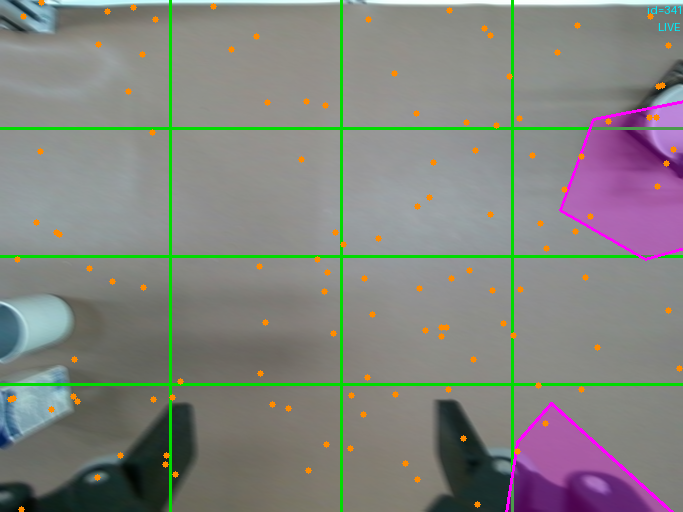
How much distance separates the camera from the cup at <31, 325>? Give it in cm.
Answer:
Approximately 55.1 cm
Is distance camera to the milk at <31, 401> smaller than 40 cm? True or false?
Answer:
False
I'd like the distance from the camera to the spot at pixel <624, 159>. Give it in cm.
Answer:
Approximately 59.5 cm
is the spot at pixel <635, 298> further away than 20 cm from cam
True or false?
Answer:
True
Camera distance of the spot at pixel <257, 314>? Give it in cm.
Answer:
Approximately 62.1 cm
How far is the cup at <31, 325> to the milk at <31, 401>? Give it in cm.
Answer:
Approximately 10.8 cm
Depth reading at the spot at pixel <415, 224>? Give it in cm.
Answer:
Approximately 60.9 cm
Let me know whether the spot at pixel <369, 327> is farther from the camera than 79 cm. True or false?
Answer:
False
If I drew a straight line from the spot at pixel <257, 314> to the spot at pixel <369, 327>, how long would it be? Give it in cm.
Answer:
Approximately 16.9 cm
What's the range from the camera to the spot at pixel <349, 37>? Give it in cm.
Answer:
Approximately 60.1 cm
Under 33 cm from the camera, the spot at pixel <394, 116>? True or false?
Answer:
False
